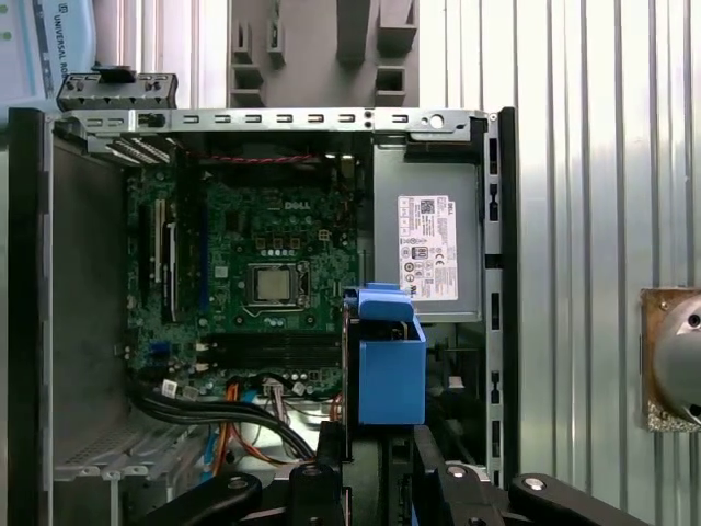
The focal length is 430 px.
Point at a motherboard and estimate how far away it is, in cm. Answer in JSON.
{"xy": [244, 258], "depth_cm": 45.8}
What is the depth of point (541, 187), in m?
0.483
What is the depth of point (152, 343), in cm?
45.1
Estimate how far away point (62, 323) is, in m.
0.352
